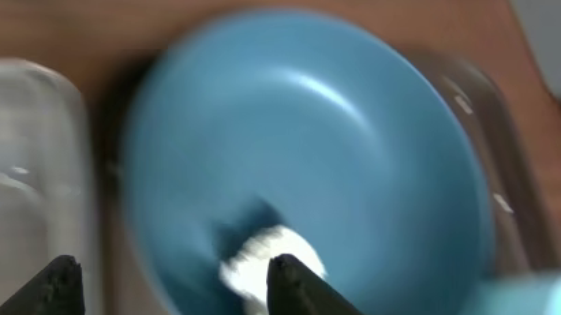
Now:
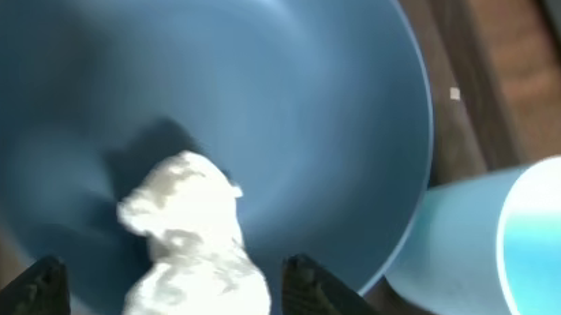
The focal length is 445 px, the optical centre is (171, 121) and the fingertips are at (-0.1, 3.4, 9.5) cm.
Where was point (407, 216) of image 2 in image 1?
[462, 298]
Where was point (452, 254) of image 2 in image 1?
out of view
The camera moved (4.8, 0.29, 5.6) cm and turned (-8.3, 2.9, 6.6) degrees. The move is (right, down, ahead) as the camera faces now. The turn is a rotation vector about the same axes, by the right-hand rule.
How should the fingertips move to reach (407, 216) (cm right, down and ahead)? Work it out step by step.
In image 1: (462, 298)
Lens distortion: too large to triangulate
Depth: about 18.8 cm
Right of the camera: about 10.1 cm
Down from the camera: about 4.1 cm
Offset = (right, down, depth) - fingertips = (10.1, 4.1, 18.8) - (-0.1, 3.4, 9.5) = (10.2, 0.7, 9.3) cm
Between the fingers? no
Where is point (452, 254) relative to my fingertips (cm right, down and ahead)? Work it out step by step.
In image 1: out of view, so can't triangulate
Depth: about 17.2 cm
Right of the camera: about 11.0 cm
Down from the camera: about 5.2 cm
Offset = (right, down, depth) - fingertips = (11.0, 5.2, 17.2) - (-0.1, 3.4, 9.5) = (11.1, 1.8, 7.7) cm
Between the fingers? no
